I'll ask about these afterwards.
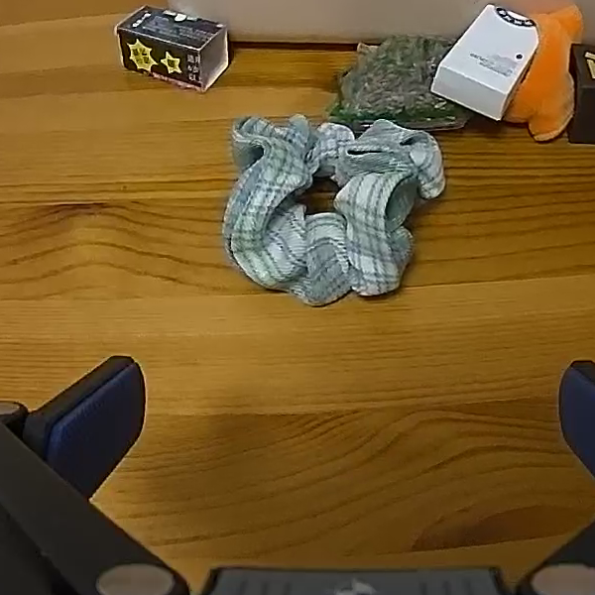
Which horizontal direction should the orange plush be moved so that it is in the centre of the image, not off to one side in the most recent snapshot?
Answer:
left
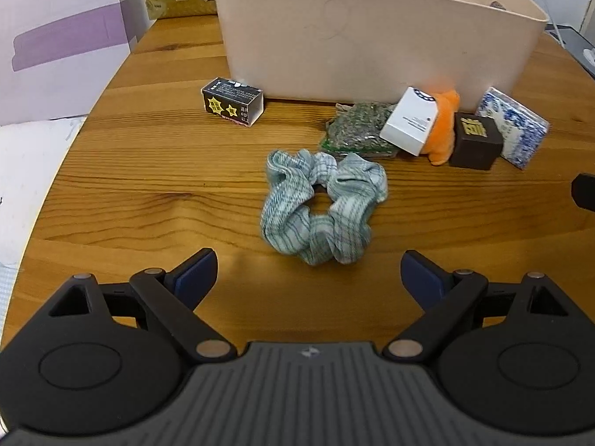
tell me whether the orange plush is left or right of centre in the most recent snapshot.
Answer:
right
